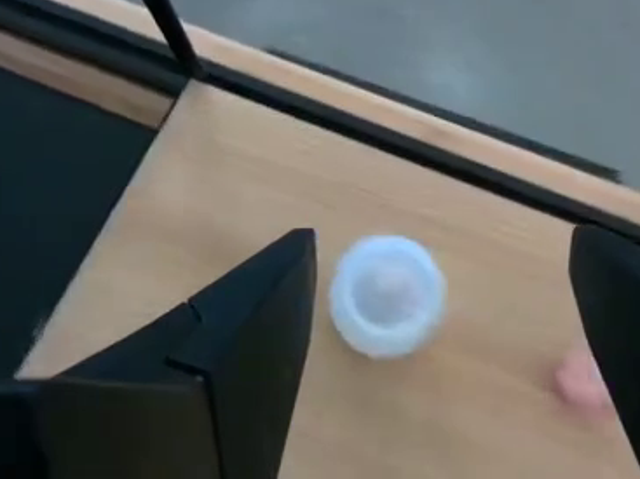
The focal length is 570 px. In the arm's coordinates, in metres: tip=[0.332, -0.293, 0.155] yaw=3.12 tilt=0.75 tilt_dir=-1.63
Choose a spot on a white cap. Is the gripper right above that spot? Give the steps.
White cap: pixel (389, 281)
Where the gripper would land: (434, 300)
Error right in the image ≈ -0.013 m
Error up in the image ≈ 0.005 m
Image right, in the arm's axes = (cos(yaw), sin(yaw)) = (cos(3.12), sin(3.12)) = (-1.000, 0.022)
Image up, in the arm's axes = (-sin(yaw), cos(yaw)) = (-0.022, -1.000)
Move = error right * image right + error up * image up = -0.013 * (-1.000, 0.022) + 0.005 * (-0.022, -1.000) = (0.013, -0.005) m
New position = tip + move = (0.332, -0.293) + (0.013, -0.005) = (0.345, -0.298) m
Length of the move = sqrt(0.013^2 + (-0.005)^2) = 0.014 m
Lined up (within 0.02 m)? 0.014 < 0.02, so yes
